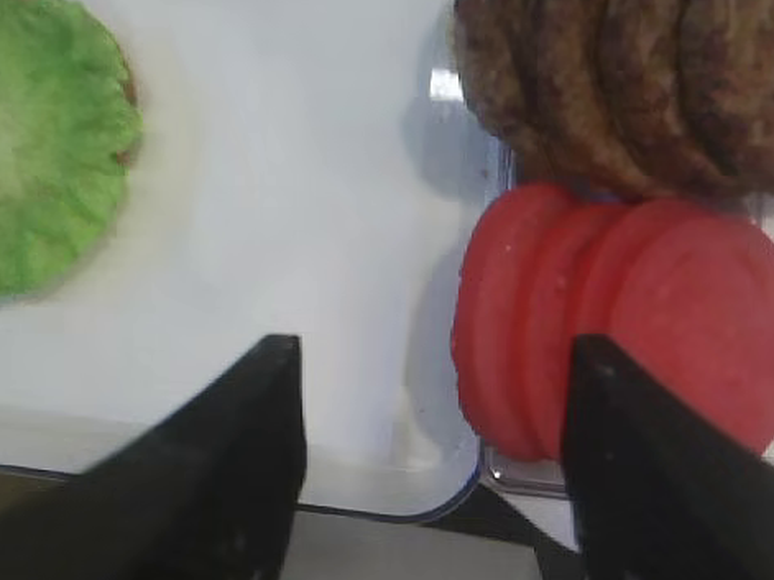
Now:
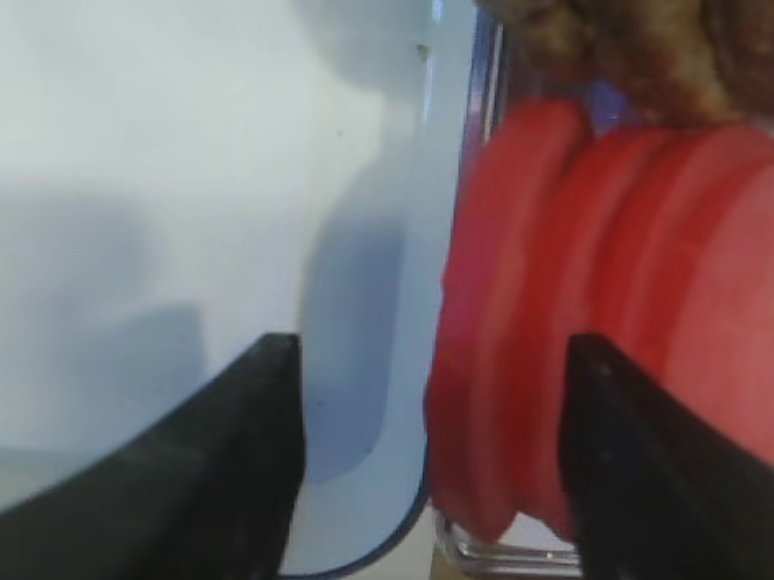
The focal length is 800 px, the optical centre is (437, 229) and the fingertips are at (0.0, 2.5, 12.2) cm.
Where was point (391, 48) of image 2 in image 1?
[465, 174]
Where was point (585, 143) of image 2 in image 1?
[568, 212]
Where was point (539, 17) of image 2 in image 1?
[510, 130]
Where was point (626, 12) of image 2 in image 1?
[555, 124]
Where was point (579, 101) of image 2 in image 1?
[567, 187]
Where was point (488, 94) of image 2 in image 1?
[507, 187]
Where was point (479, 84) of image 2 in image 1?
[502, 184]
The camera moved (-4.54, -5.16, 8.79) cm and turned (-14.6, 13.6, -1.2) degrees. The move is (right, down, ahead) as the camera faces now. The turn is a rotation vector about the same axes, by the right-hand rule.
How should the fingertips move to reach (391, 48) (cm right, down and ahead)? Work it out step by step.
In image 1: (465, 174)
Lens distortion: small
With the camera's turn undone = (465, 174) rotated by (14.6, -13.6, 1.2) degrees = (272, -45)
Shift in x = 272 - 391 = -119 px
Pixels from centre = 272 - 437 = -165 px
Depth = (focal length × move right - pixels from centre × move ahead) / shift = (800 × (-4.54) - (-165) × 8.79) / (-119) = (-3632 - (-1450.35)) / (-119) = -2181.65 / (-119) = 18.3 cm
Right of the camera = (x - centre x) × depth / focal length = (391 - 437) × 18.3 / 800 = -1.1 cm
Down from the camera = (y - centre y) × depth / focal length = (48 - 229) × 18.3 / 800 = -4.1 cm
Offset = (right, down, depth) - fingertips = (-1.1, -4.1, 18.3) - (0.0, 2.5, 12.2) = (-1.1, -6.6, 6.1) cm
Would closing now pinch that exact spot? no
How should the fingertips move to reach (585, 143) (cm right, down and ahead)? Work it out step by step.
In image 1: (568, 212)
Lens distortion: small
With the camera's turn undone = (568, 212) rotated by (14.6, -13.6, 1.2) degrees = (380, 4)
Shift in x = 380 - 585 = -205 px
Pixels from centre = 380 - 437 = -57 px
Depth = (focal length × move right - pixels from centre × move ahead) / shift = (800 × (-4.54) - (-57) × 8.79) / (-205) = (-3632 - (-501.03)) / (-205) = -3130.97 / (-205) = 15.3 cm
Right of the camera = (x - centre x) × depth / focal length = (585 - 437) × 15.3 / 800 = 2.8 cm
Down from the camera = (y - centre y) × depth / focal length = (143 - 229) × 15.3 / 800 = -1.6 cm
Offset = (right, down, depth) - fingertips = (2.8, -1.6, 15.3) - (0.0, 2.5, 12.2) = (2.8, -4.1, 3.1) cm
Would closing now pinch that exact spot? no
